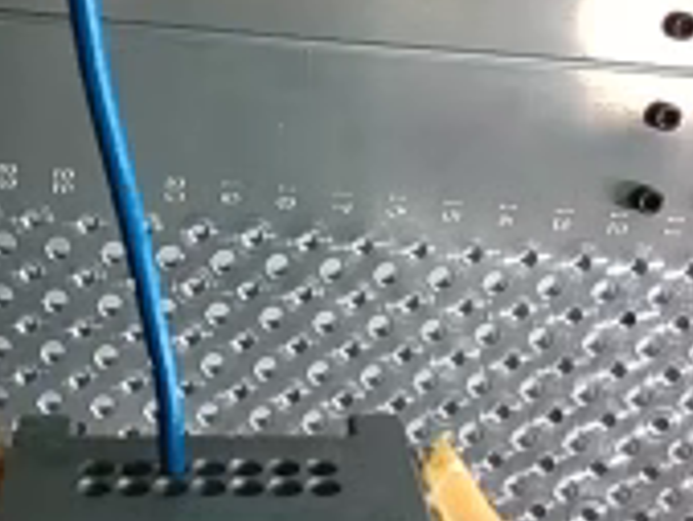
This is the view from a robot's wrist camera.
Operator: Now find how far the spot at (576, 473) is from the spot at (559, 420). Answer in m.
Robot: ~0.023 metres
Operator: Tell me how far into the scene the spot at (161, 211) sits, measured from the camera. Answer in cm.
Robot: Its depth is about 43.8 centimetres.
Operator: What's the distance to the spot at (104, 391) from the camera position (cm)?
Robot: The spot at (104, 391) sits about 45.2 centimetres away.
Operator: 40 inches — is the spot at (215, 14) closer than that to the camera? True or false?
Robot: True
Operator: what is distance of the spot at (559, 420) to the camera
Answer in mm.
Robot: Approximately 480 millimetres.
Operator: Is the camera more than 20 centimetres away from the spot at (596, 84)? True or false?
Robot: True
